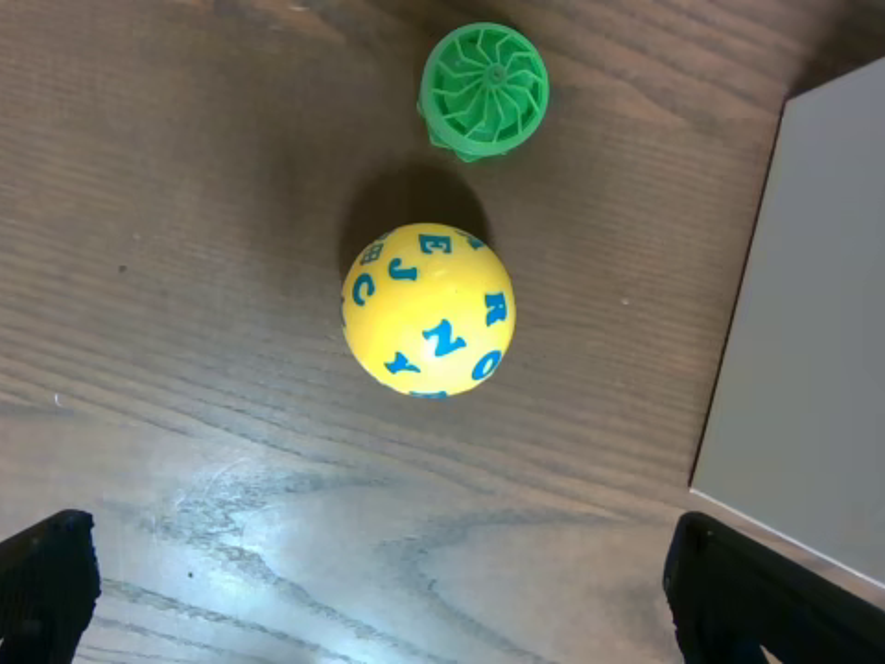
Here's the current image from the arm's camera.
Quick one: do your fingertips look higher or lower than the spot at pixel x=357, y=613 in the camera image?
In the camera image, the fingertips appear higher than the spot at pixel x=357, y=613.
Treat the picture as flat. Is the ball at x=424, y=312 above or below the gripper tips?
In the picture, the ball at x=424, y=312 is above the gripper tips.
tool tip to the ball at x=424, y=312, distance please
11.4 centimeters, roughly.
